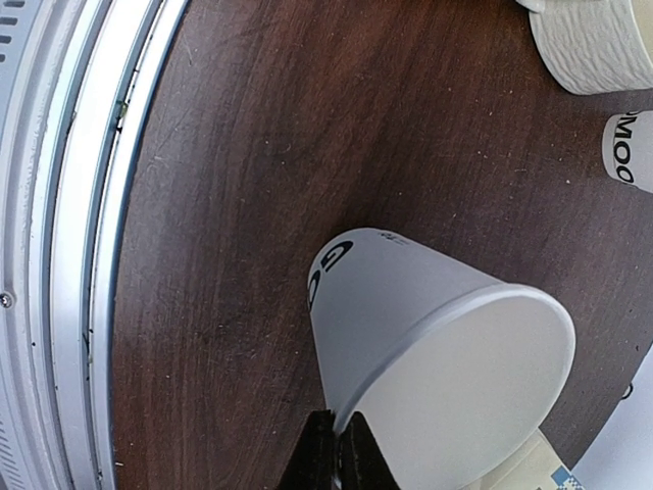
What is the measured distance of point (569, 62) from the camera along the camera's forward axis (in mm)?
173

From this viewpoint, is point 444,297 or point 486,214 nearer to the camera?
point 444,297

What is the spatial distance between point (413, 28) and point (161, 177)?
162mm

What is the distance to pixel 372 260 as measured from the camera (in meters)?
0.125

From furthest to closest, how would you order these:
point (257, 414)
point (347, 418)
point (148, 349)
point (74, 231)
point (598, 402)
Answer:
point (598, 402), point (257, 414), point (148, 349), point (74, 231), point (347, 418)

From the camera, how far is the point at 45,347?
16.3 cm

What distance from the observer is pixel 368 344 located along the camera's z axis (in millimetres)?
86

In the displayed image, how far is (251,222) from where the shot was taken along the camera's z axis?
7.06 inches

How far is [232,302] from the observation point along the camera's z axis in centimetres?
18.9

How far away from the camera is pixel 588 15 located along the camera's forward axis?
0.137 metres

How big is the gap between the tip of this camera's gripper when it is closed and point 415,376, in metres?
0.062

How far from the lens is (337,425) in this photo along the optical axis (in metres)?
0.080

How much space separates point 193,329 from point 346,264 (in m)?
0.108

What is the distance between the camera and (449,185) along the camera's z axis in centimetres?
20.3

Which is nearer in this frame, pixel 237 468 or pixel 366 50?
pixel 366 50

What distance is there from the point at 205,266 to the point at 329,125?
0.101 m

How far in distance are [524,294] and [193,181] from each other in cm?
15.5

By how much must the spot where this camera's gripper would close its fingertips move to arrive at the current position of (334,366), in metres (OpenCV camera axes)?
(-0.001, -0.018, 0.006)

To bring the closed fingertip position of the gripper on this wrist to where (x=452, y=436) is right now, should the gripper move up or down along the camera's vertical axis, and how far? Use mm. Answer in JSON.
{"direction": "down", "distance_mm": 25}

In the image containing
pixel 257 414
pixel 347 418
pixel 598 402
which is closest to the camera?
pixel 347 418

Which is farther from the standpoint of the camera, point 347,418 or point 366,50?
point 366,50

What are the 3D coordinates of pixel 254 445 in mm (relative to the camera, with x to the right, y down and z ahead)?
(-57, 150, 222)

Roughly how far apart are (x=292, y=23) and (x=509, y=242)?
0.659 ft

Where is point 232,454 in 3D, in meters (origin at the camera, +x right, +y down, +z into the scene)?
(-0.075, 0.160, 0.221)

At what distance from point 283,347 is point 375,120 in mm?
143

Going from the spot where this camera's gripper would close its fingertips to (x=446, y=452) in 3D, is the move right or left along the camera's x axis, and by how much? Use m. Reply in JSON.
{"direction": "right", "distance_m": 0.045}

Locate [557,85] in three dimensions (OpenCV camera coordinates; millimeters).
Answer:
(171, -119, 205)
